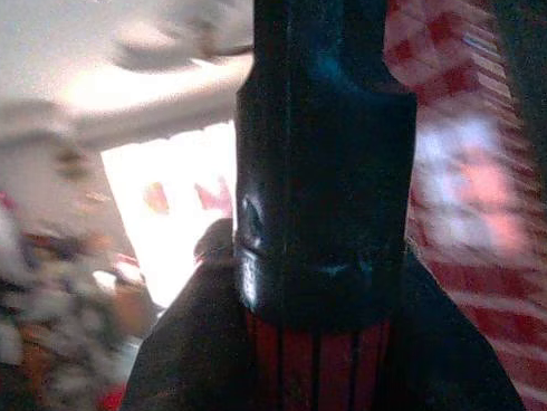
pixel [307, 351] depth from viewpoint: 2.3 in
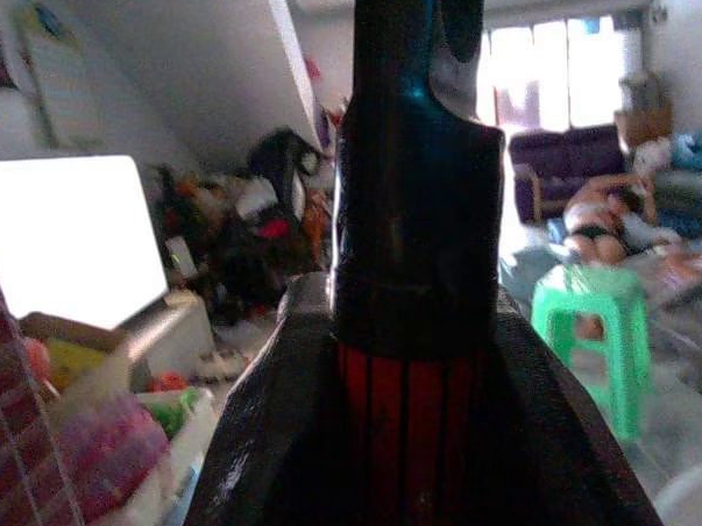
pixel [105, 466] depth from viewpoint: 31.2 in
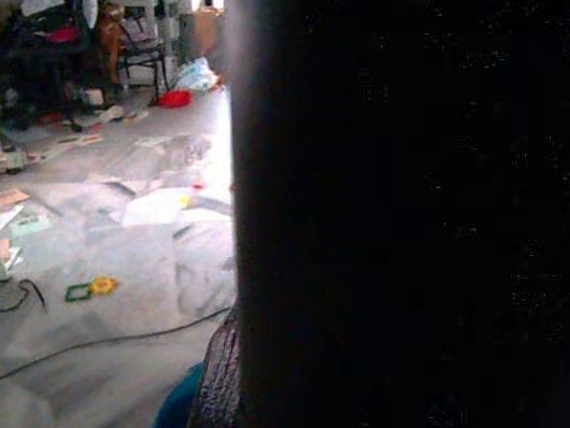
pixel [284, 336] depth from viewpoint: 2.2 in
